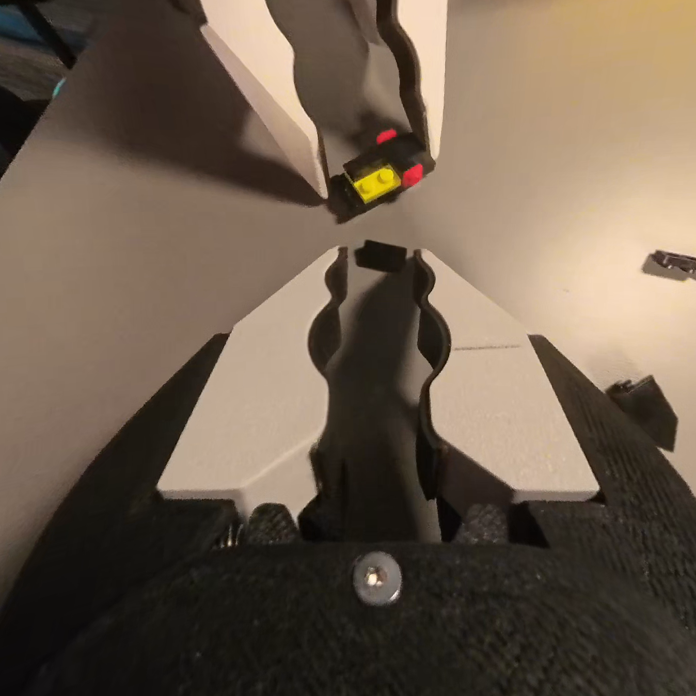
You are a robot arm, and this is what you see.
Operator: Estimate depth: the assembly at (382, 178).
[A] 80 mm
[B] 144 mm
Robot: [B]
Operator: Can you tell how far pixel (147, 420) is from the camera?
[A] 54 mm
[B] 81 mm
Robot: [B]
Operator: Give me the depth of pixel (328, 254).
[A] 124 mm
[B] 78 mm
Robot: [A]
Operator: I want to know how far pixel (251, 454) is from the camera.
[A] 218 mm
[B] 106 mm
[C] 152 mm
[D] 74 mm
Robot: [D]
